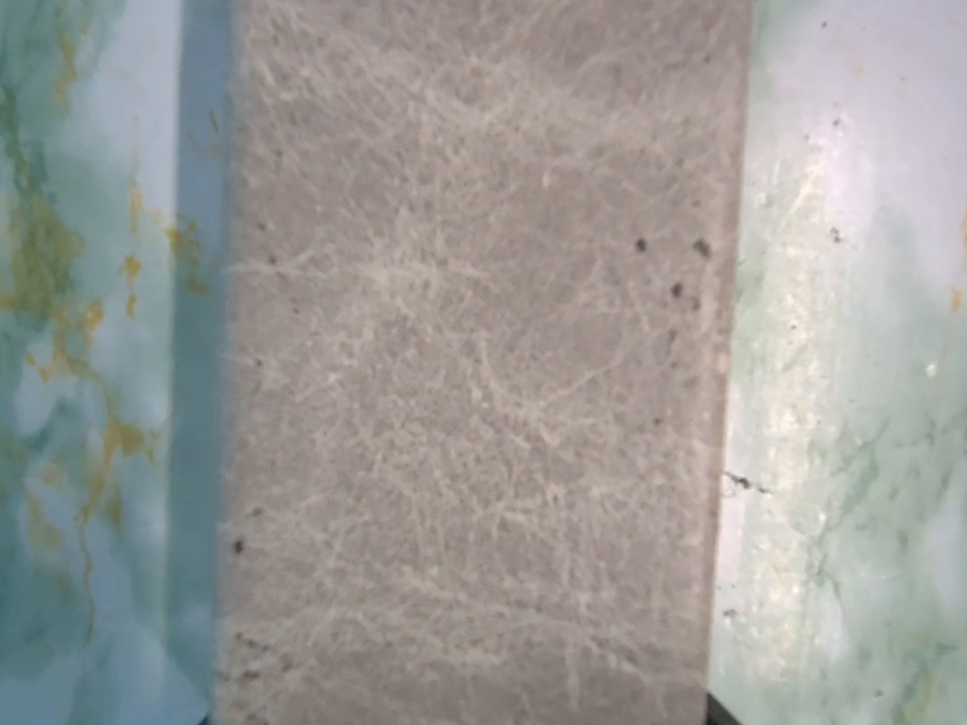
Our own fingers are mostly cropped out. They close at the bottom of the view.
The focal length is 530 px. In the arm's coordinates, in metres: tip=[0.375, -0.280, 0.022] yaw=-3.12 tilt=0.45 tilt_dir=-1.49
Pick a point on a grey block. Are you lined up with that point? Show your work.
Grey block: at (490, 147)
Where the gripper would land: (462, 689)
Gap right in the picture ≈ 0.004 m
Gap up in the picture ≈ 0.080 m
Picture right, in the arm's axes = (cos(yaw), sin(yaw)) = (cos(-3.12), sin(-3.12)) = (-1.000, -0.022)
Picture up, in the arm's axes = (-sin(yaw), cos(yaw)) = (0.022, -1.000)
Move = gap right × picture right + gap up × picture up = 0.004 × (-1.000, -0.022) + 0.080 × (0.022, -1.000) = (-0.002, -0.080) m
New position = tip + move = (0.375, -0.280) + (-0.002, -0.080) = (0.373, -0.360) m
Distance to move = √((-0.002)² + (-0.080)²) = 0.080 m
Lined up (within 0.02 m)? 0.080 ≥ 0.02, so no
